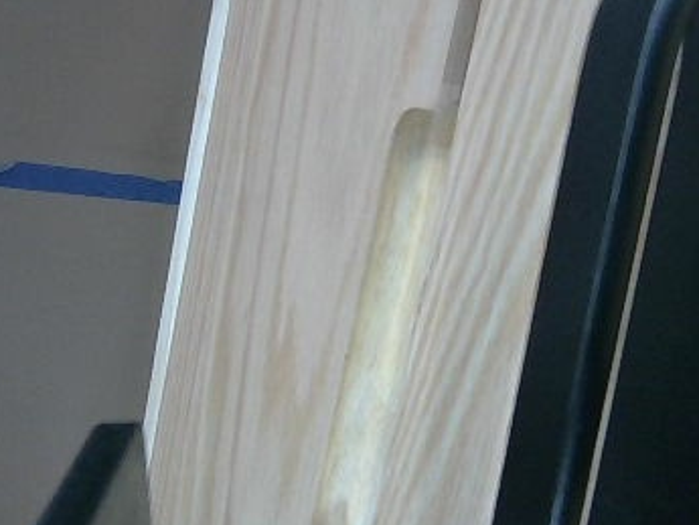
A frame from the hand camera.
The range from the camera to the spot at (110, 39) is 340 millimetres.
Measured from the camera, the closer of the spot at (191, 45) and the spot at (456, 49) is the spot at (456, 49).
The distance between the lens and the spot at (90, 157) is 348 millimetres.
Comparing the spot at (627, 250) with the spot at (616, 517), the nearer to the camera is the spot at (627, 250).
